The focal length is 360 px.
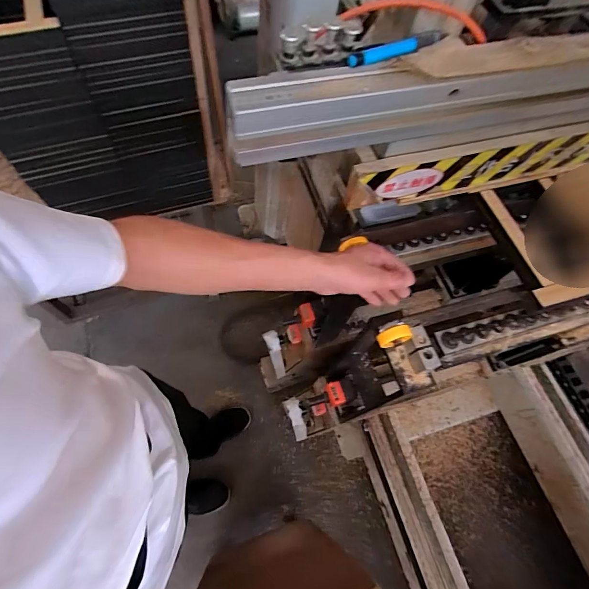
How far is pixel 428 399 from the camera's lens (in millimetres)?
1483

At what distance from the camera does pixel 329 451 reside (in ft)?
4.687

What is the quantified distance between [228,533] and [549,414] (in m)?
1.171

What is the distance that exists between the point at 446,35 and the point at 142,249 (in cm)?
40.8

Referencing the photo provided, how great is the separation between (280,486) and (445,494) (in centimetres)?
63.3

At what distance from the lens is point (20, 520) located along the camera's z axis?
8.14 inches

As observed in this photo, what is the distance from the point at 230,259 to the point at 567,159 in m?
0.607

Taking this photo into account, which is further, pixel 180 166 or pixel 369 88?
pixel 180 166

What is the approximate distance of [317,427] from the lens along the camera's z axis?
1.142m

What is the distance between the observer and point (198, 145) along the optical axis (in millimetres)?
808

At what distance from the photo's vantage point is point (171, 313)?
1.572 m

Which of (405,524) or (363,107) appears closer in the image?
(363,107)

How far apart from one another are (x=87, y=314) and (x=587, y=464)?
6.106 ft

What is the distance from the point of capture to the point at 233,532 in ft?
4.174

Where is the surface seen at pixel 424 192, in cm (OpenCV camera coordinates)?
(20.3, -16.1, 57.2)

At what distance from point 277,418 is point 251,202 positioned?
1.177 m

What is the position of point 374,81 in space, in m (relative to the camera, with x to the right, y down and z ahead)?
(0.081, -0.218, 0.365)

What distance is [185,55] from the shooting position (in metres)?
0.616

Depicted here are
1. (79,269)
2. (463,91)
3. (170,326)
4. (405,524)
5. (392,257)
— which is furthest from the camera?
(170,326)

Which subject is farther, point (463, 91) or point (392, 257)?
point (392, 257)

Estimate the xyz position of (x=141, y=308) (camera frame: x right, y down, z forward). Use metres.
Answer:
(-0.667, 0.059, 1.537)

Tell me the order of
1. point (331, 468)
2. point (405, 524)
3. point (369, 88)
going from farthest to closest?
point (331, 468) > point (405, 524) > point (369, 88)

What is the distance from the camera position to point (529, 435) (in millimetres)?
1378
